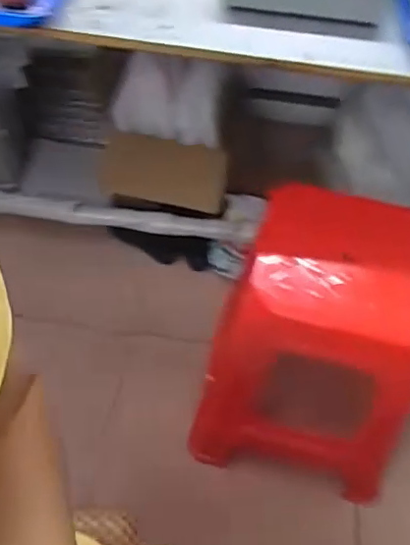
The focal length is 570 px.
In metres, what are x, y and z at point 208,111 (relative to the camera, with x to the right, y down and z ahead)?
(0.010, -0.410, 1.417)

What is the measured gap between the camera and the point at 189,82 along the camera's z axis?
1.368 metres

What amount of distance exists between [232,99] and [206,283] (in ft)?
2.251

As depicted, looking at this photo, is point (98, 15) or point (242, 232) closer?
point (98, 15)

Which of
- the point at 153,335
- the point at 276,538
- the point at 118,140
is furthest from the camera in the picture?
the point at 118,140

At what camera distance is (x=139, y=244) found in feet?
4.756

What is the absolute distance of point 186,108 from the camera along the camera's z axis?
143.1cm

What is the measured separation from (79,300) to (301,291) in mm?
670

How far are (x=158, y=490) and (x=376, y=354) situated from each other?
1.854 ft

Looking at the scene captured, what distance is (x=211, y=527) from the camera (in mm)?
1136

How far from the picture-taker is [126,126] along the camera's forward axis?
59.24 inches

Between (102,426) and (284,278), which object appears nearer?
(284,278)

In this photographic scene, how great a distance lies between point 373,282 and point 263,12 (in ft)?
1.585

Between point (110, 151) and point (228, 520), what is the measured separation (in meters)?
1.154

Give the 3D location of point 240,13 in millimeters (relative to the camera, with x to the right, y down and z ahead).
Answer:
(59, -436, 925)

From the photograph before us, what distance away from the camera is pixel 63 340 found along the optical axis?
130.5 cm

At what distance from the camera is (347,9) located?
0.909 m

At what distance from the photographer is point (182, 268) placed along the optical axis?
1.455 m

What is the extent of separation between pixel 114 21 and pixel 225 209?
27.34 inches

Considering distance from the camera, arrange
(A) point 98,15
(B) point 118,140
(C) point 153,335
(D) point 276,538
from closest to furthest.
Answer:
(A) point 98,15 < (D) point 276,538 < (C) point 153,335 < (B) point 118,140

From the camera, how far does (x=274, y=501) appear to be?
1112 mm

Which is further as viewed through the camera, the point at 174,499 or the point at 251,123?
the point at 251,123

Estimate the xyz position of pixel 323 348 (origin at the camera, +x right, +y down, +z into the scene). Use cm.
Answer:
(17.9, 11.2, 86.6)
